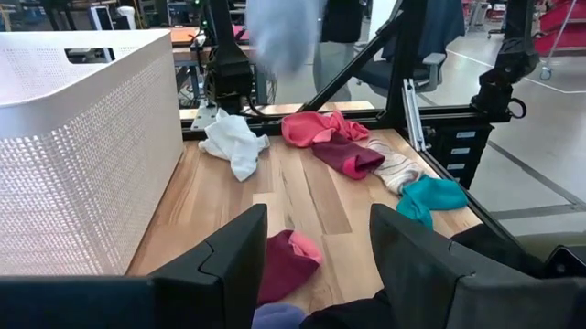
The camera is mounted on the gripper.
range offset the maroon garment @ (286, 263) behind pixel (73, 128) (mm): 103
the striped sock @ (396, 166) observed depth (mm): 506
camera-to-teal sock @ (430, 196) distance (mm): 429
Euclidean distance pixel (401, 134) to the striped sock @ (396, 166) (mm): 165
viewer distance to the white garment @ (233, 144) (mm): 537
